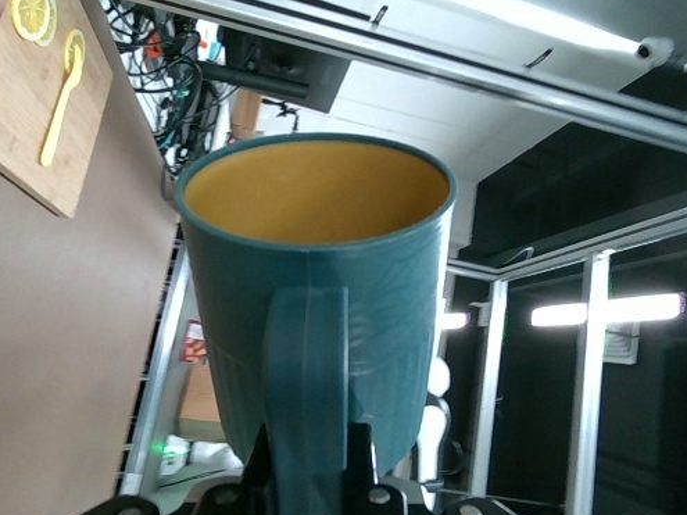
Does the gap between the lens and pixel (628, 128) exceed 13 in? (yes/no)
Yes.

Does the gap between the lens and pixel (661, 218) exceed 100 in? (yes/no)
No.

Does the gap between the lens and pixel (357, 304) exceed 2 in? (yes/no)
Yes.

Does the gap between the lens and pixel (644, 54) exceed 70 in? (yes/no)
Yes.

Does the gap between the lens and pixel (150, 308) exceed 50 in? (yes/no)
Yes.

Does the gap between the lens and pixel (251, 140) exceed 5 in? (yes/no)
Yes.

